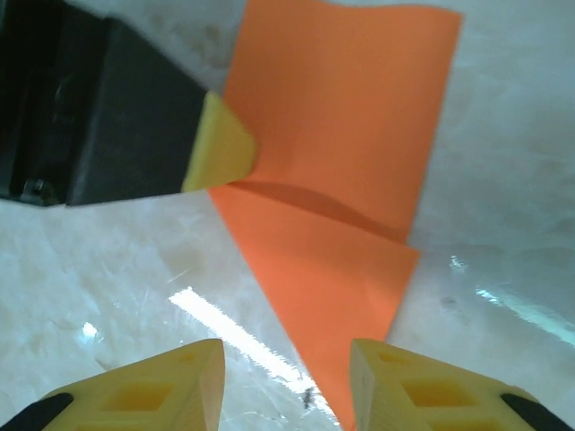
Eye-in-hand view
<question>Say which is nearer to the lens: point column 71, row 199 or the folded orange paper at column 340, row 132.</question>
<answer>Point column 71, row 199.</answer>
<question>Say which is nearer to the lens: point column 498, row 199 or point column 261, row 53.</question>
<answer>Point column 498, row 199.</answer>
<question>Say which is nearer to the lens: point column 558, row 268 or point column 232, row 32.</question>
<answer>Point column 558, row 268.</answer>
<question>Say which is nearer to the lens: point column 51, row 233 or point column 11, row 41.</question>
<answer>Point column 11, row 41.</answer>
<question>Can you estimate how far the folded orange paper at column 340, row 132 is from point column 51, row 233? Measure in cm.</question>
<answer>Approximately 19 cm.</answer>
